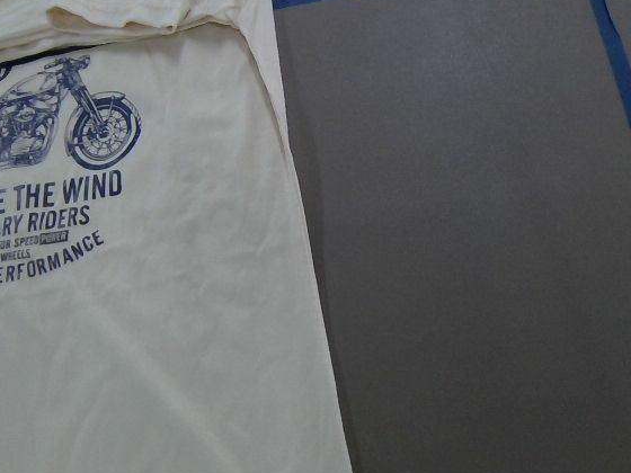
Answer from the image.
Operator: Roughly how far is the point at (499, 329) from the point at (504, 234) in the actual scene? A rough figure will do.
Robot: 0.05 m.
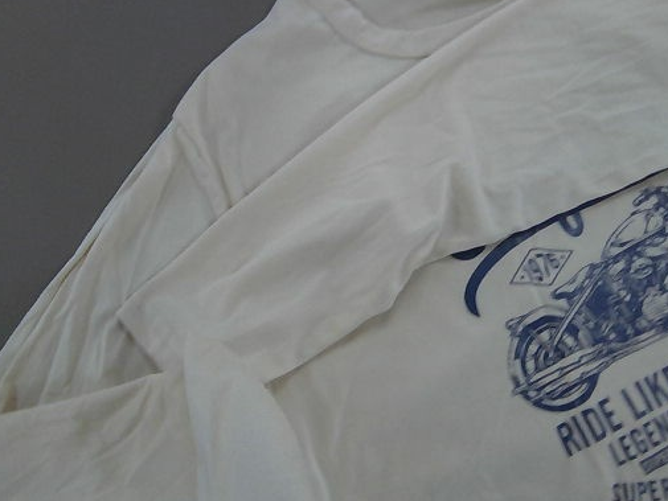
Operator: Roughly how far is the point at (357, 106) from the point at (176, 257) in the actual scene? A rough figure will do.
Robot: 0.14 m.
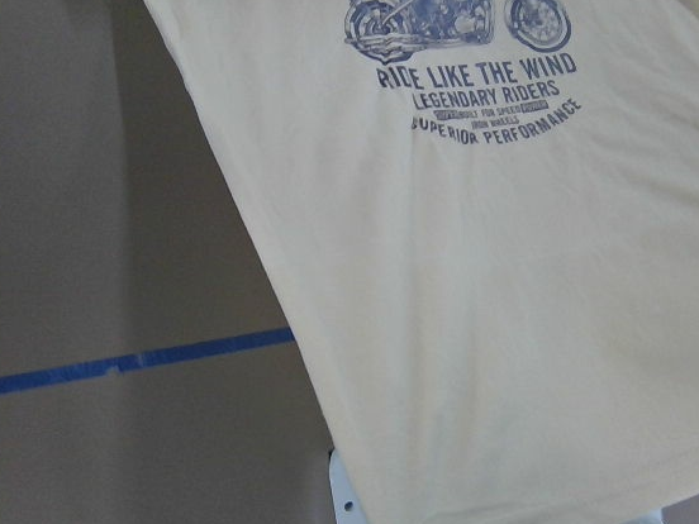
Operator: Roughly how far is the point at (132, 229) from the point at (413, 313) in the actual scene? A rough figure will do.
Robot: 0.18 m.
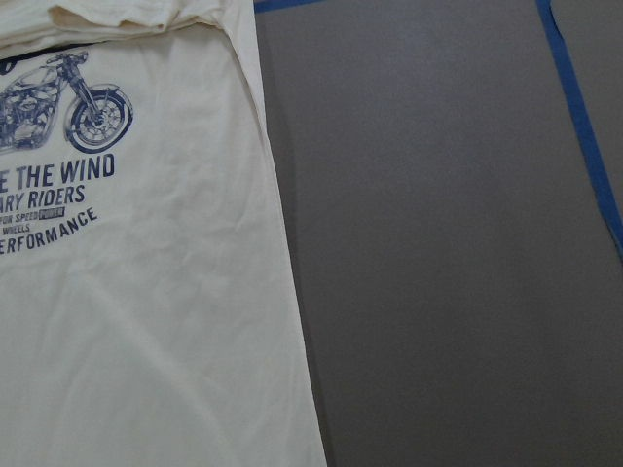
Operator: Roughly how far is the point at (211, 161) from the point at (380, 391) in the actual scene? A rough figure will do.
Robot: 0.18 m.
